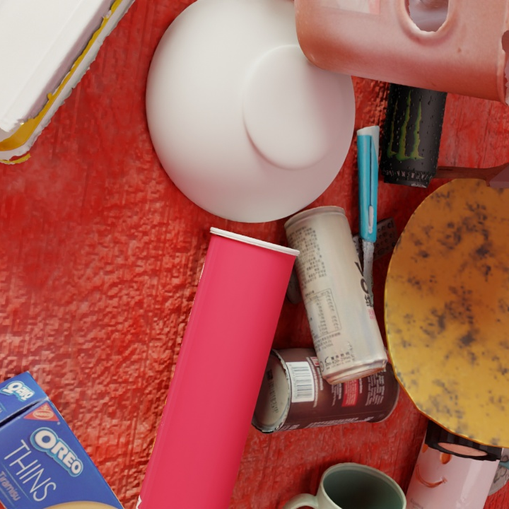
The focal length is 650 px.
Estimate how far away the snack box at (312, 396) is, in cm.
56.1
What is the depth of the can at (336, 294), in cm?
52.3
